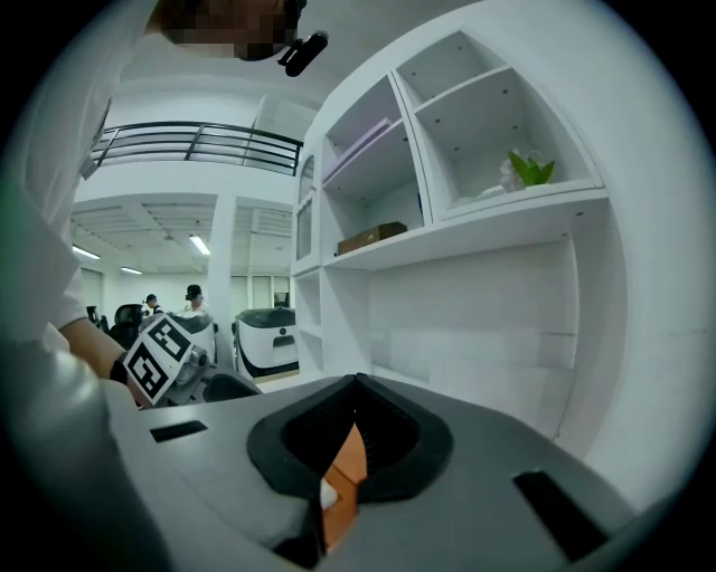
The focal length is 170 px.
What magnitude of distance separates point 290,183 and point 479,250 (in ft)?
8.122

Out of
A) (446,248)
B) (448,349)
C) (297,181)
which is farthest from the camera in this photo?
(297,181)

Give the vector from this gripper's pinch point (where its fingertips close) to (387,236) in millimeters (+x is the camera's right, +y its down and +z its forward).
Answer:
(95, -206, 385)

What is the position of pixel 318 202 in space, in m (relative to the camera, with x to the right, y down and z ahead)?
(-0.157, -0.332, 0.611)

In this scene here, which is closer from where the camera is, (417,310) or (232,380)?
(232,380)

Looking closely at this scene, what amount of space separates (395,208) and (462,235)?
412mm

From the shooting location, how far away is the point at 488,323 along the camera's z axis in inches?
16.47

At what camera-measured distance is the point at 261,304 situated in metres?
4.115

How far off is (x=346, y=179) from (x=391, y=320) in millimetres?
596

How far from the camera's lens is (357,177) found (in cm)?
56.0

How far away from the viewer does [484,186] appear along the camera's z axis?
0.377m

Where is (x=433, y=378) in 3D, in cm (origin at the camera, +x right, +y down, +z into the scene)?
(24.5, 29.7, 48.4)

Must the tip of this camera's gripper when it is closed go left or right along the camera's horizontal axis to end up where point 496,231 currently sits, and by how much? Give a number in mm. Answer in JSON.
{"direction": "right", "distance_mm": 275}

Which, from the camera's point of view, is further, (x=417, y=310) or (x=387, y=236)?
(x=417, y=310)

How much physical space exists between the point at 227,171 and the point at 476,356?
2895 mm

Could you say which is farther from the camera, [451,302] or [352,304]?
[352,304]

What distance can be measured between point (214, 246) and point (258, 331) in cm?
126.5

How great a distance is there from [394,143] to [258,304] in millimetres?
4671

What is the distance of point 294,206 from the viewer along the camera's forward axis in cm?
83.5

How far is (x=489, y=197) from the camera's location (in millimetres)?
228

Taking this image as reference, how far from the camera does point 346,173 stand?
1.765ft

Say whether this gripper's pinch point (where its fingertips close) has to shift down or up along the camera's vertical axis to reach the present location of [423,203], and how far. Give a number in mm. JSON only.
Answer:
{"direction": "up", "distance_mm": 216}

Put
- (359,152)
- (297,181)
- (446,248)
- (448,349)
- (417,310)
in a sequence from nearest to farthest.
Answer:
(446,248) < (359,152) < (448,349) < (417,310) < (297,181)

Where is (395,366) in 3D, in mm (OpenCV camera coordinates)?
(162, 350, 688)

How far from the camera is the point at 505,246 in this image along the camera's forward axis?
0.359 meters

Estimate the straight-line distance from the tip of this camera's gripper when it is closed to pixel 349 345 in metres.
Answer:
0.575

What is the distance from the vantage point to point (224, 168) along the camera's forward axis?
1.558 m
